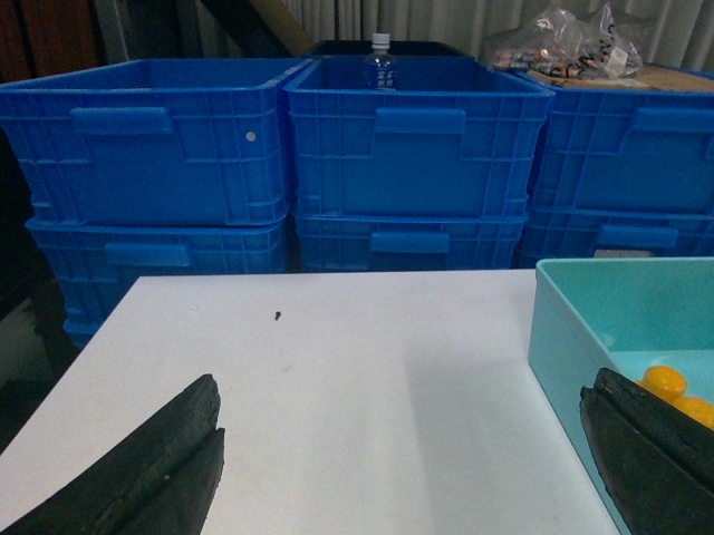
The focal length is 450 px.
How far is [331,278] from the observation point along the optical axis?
0.56 meters

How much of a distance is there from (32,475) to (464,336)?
0.38 meters

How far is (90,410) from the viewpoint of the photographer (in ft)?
1.25

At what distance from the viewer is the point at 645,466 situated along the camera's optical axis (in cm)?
8.4

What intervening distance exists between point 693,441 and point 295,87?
0.56 m

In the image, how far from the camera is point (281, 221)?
1.898 ft

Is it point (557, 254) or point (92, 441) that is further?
point (557, 254)

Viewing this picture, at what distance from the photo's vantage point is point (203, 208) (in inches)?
21.51

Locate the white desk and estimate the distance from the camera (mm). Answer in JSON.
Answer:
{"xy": [334, 367], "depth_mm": 430}

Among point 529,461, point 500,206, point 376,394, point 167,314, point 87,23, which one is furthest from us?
point 87,23

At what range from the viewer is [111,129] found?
487 millimetres

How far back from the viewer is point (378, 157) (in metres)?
0.56

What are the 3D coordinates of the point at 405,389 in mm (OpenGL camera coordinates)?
(34, -99, -404)

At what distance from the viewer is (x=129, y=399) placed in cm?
39.3

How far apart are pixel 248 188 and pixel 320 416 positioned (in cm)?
29.1

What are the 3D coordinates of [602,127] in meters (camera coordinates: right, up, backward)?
(0.299, 0.193, -0.572)

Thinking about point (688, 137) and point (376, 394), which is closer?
point (376, 394)

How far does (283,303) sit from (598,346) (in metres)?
0.33
